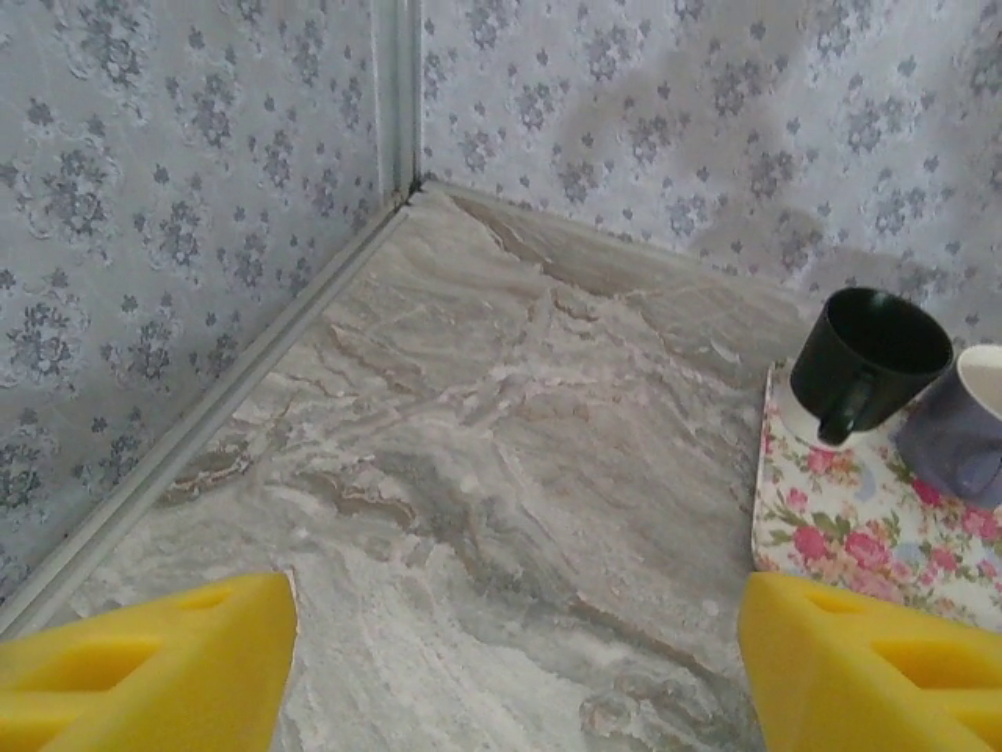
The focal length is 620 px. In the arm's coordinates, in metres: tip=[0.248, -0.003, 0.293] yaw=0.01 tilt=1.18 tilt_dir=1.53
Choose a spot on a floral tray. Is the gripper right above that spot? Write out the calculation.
Floral tray: at (843, 517)
Spot straight below the gripper: below the picture
Offset right in the picture ≈ 0.270 m
Offset up in the picture ≈ 0.183 m
Picture right, in the arm's axes = (cos(yaw), sin(yaw)) = (cos(0.01), sin(0.01)) = (1.000, 0.010)
Picture up, in the arm's axes = (-sin(yaw), cos(yaw)) = (-0.010, 1.000)
Move = offset right × picture right + offset up × picture up = 0.270 × (1.000, 0.010) + 0.183 × (-0.010, 1.000) = (0.268, 0.186) m
Goal = tip + move = (0.248, -0.003) + (0.268, 0.186) = (0.516, 0.183) m
Length of the move = √(0.268² + 0.186²) = 0.326 m
Lined up (within 0.02 m)? 0.326 ≥ 0.02, so no
